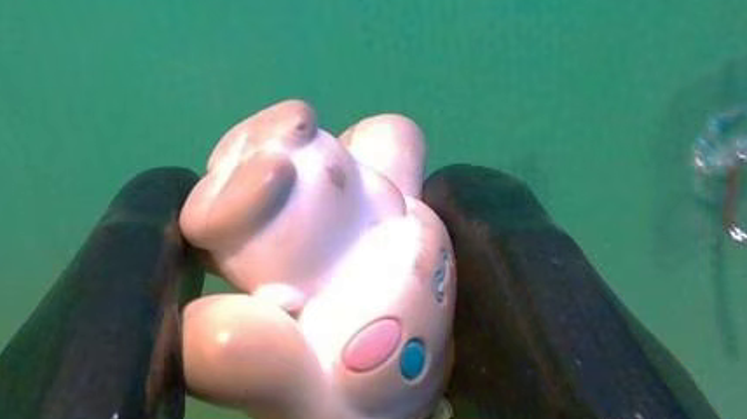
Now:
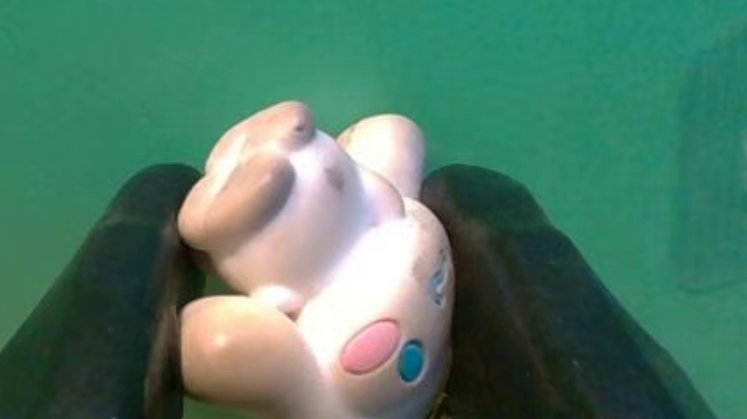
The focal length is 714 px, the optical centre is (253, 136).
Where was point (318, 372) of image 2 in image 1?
moved
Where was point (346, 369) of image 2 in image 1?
moved
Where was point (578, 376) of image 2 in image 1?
on the gripper
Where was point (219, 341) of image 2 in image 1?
moved
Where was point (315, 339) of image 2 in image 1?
moved
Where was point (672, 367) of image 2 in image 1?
on the gripper
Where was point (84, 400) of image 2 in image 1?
on the gripper
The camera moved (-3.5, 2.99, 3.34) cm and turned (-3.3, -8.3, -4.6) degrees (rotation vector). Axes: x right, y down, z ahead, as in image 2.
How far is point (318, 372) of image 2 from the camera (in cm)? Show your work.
Same point in image 1: it moved, so can't triangulate
Depth by eye ≈ 7.5 cm
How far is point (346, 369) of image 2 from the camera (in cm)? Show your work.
Same point in image 1: it moved, so can't triangulate
Depth by eye ≈ 7.5 cm
